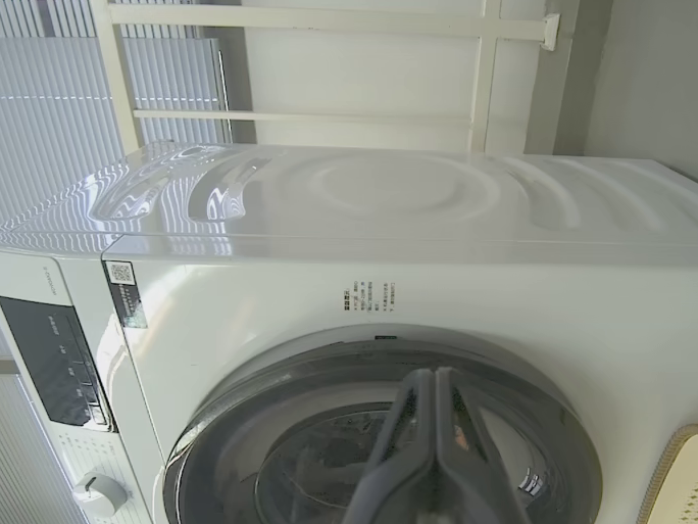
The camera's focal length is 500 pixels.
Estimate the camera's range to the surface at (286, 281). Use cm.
41.8 cm

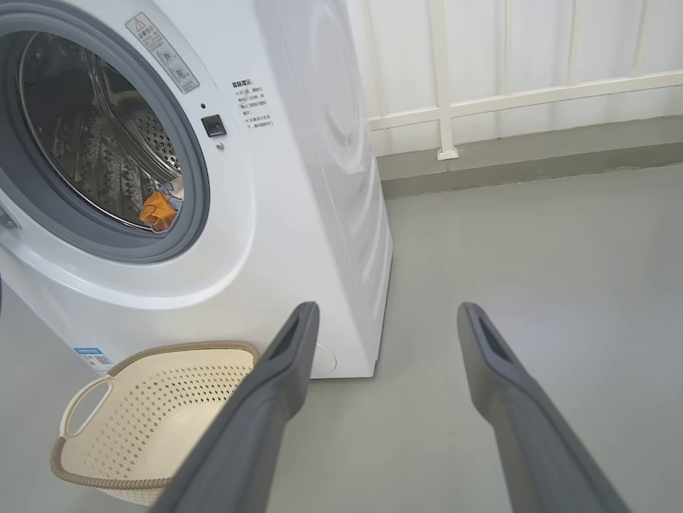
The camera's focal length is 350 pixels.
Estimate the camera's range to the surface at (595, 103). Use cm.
93.4 cm

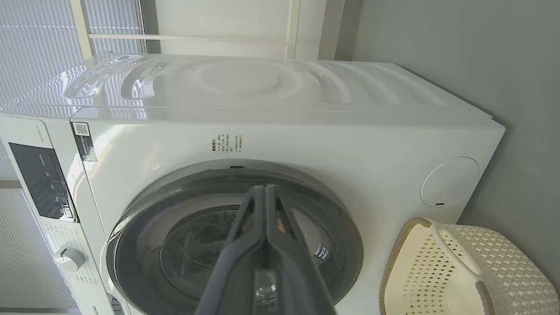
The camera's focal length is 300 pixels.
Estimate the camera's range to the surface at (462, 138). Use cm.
44.1 cm

